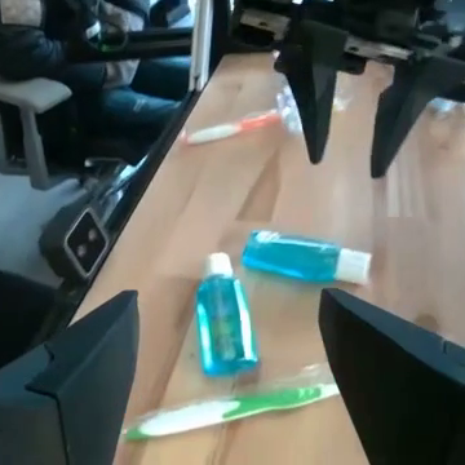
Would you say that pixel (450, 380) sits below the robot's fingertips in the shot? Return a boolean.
true
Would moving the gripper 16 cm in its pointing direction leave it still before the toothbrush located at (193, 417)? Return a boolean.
false
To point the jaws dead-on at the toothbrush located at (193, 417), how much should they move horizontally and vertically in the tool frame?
1.3 cm to the left; 13.5 cm down
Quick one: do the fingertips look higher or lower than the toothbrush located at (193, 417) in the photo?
higher
